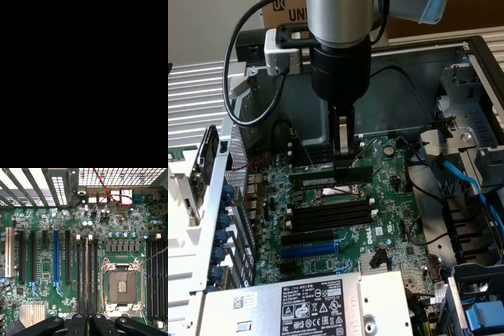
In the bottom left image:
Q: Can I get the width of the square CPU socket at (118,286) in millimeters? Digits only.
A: 49
